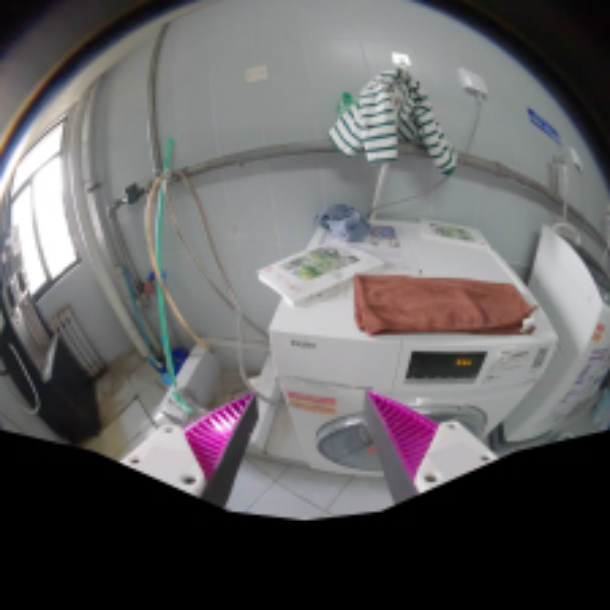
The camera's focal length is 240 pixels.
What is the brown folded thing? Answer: A folded cloth, likely a towel
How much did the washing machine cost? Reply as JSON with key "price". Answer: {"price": "can't tell from the photo"}
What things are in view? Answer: A front-loading washing machine, folded and crumpled cloths, a white box or book, a striped garment, hoses, pipes, a window and two gripper fingers.
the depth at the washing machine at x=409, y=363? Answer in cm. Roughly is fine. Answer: roughly 33 cm
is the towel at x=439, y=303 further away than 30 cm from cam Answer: yes
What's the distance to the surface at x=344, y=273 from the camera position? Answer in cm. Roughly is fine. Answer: roughly 48 cm
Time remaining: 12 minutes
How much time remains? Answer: 12 minutes
